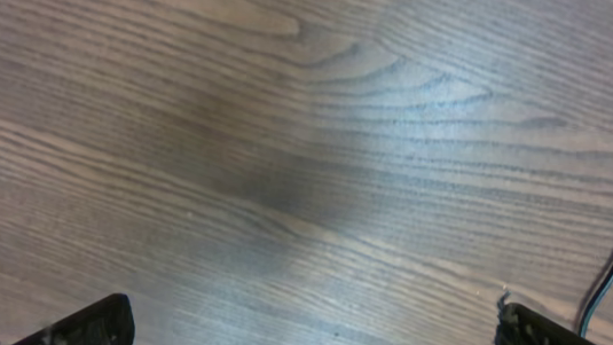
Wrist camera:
Q: Give an estimate of the distance between point (583, 198) and point (299, 275).
[A] 42.9 cm
[B] 20.8 cm
A: [B] 20.8 cm
Q: What's the camera's distance to point (583, 198)?
[A] 25.0 cm
[B] 7.7 cm
[C] 13.8 cm
[D] 4.2 cm
A: [A] 25.0 cm
Q: Tell me how far into the scene point (287, 203) sits, measured from the camera.
[A] 12.4 cm
[B] 26.0 cm
A: [B] 26.0 cm
Q: the camera and point (237, 275) more than 50 cm apart?
[A] No
[B] Yes
A: [A] No
Q: Judging from the image, how far is point (88, 38) from point (59, 125)?
[A] 3.0 cm
[B] 6.2 cm
[C] 12.8 cm
A: [B] 6.2 cm
Q: What distance is there between point (197, 240) and point (237, 275)?
[A] 3.9 cm
[B] 22.6 cm
[C] 7.0 cm
[D] 12.5 cm
A: [A] 3.9 cm
